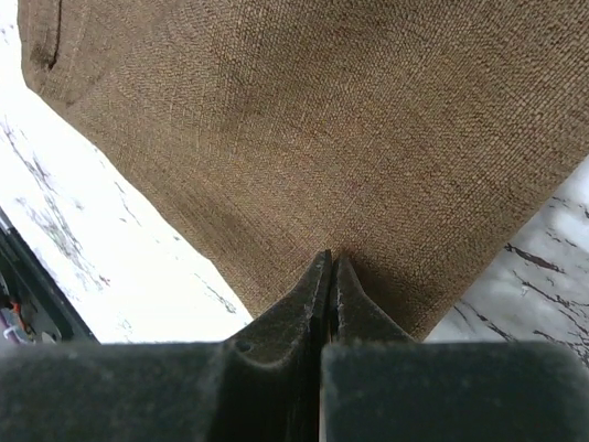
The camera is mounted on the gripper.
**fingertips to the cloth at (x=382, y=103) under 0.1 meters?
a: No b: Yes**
b

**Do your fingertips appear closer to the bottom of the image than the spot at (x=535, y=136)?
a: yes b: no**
a

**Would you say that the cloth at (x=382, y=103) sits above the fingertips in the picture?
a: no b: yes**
b

